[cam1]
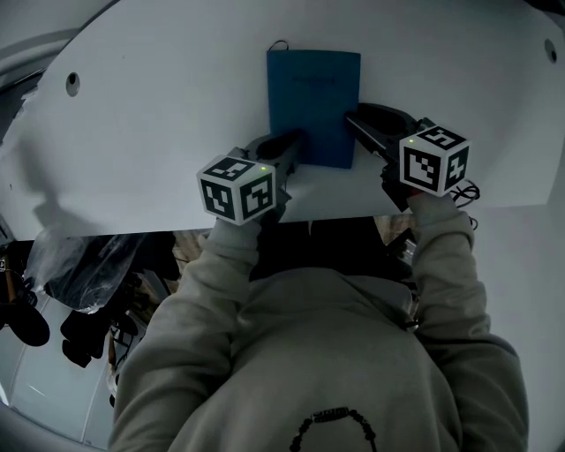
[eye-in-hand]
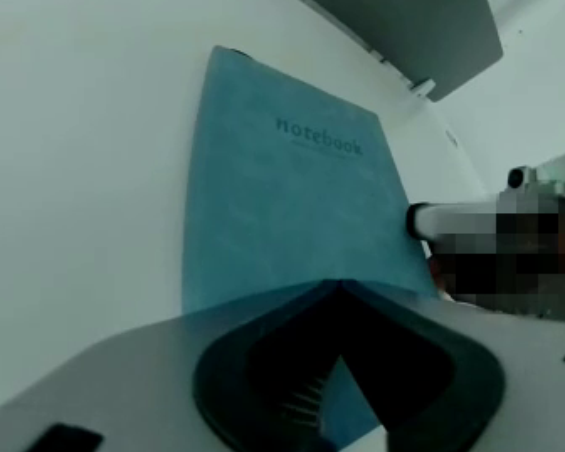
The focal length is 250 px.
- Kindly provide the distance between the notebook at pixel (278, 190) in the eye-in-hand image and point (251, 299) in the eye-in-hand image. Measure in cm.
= 6.1
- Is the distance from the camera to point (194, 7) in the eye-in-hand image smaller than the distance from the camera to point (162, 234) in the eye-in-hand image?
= no
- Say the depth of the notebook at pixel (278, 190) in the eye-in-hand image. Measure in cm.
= 13.9
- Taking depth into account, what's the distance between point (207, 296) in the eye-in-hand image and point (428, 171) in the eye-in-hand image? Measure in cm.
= 37.4
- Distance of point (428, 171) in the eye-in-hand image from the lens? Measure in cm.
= 35.8
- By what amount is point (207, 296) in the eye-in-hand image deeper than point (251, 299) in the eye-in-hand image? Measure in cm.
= 2.1
